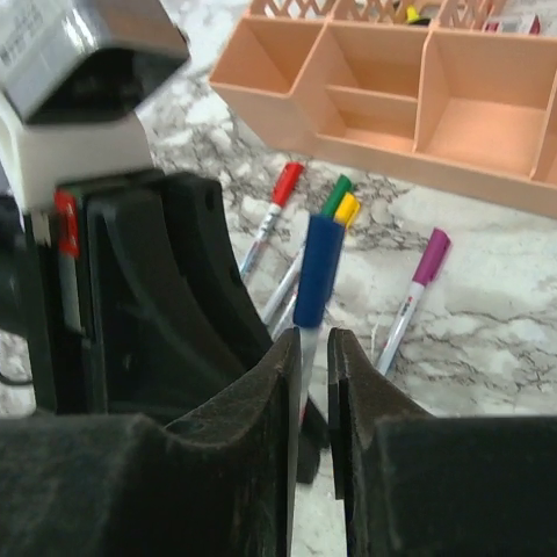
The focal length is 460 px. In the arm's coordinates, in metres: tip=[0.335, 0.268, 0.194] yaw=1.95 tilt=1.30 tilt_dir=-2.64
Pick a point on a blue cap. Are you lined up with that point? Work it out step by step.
Blue cap: pixel (320, 267)
Going straight down, the gripper lands at: (430, 402)
Gap right in the image ≈ 0.005 m, after correcting for the viewing angle (in raw pixels, the point is left of the landing spot)
Gap up in the image ≈ 0.021 m
Image right, in the arm's axes = (cos(yaw), sin(yaw)) = (cos(1.95), sin(1.95)) = (-0.370, 0.929)
Image up, in the arm's axes = (-sin(yaw), cos(yaw)) = (-0.929, -0.370)
Move = gap right × image right + gap up × image up = 0.005 × (-0.370, 0.929) + 0.021 × (-0.929, -0.370) = (-0.021, -0.003) m
New position = tip + move = (0.335, 0.268) + (-0.021, -0.003) = (0.314, 0.265) m
Distance to move = √((-0.021)² + (-0.003)²) = 0.021 m
Lined up (within 0.02 m)? 0.021 ≥ 0.02, so no
